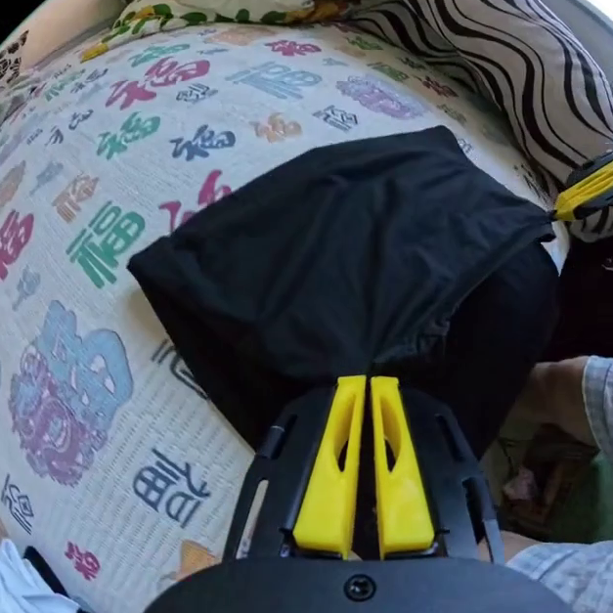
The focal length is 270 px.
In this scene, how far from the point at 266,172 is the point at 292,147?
5.9cm

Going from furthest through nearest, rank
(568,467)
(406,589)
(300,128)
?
1. (568,467)
2. (300,128)
3. (406,589)

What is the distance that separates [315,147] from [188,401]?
31.0cm

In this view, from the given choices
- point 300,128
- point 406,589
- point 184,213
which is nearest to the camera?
point 406,589

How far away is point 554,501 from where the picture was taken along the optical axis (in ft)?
1.297

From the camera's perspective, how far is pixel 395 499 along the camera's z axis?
0.057 m

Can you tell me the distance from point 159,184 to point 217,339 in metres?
0.200

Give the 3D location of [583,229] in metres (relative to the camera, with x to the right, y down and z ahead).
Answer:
(0.534, -0.201, 0.368)

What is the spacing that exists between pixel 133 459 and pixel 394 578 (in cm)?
23.8

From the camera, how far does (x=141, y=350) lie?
22.1cm

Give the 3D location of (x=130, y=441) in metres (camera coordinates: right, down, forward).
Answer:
(-0.156, 0.101, 0.193)

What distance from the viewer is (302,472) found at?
2.74 inches

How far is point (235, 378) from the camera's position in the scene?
21.0 cm

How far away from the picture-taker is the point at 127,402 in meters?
0.204

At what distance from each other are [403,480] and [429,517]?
0.044 feet

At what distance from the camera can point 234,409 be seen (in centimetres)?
20.7

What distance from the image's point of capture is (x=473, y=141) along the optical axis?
0.408 meters

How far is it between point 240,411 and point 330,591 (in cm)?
18.4

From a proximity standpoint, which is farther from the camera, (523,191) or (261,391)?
(523,191)

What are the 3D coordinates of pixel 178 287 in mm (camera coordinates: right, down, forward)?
(-108, -19, 225)

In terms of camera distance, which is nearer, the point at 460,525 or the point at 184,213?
the point at 460,525

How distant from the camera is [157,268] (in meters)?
0.229
